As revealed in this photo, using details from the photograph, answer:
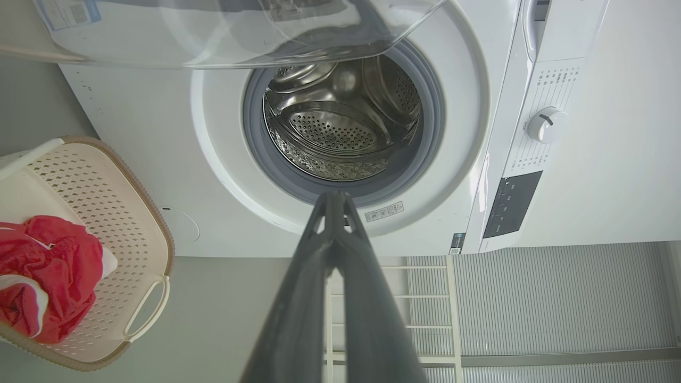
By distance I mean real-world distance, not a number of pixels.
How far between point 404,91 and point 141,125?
45.8 cm

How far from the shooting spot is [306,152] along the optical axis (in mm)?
521

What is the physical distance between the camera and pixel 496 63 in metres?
0.37

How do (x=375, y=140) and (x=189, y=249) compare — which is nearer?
(x=375, y=140)

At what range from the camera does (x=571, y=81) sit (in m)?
0.39

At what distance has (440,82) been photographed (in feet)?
1.32

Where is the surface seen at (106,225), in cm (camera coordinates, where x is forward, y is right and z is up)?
(46.1, -42.3, -7.8)

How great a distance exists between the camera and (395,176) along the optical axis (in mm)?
508

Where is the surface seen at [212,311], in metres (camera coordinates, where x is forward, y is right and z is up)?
(0.864, -0.423, -0.432)

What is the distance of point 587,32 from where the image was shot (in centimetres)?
34.7

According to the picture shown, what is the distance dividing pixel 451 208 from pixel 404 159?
0.14 meters

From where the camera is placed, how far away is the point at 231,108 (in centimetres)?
44.8

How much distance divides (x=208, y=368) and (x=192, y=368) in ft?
0.29

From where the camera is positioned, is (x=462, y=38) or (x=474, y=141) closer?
(x=462, y=38)

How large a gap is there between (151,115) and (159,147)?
0.06 m

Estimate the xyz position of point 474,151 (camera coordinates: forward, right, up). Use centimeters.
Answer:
(45.0, 23.5, 5.5)

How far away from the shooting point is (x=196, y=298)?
2.569ft

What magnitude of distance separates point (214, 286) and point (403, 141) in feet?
2.64

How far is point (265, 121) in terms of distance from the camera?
0.47m

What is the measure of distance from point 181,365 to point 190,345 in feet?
0.18

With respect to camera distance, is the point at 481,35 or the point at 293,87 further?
the point at 293,87
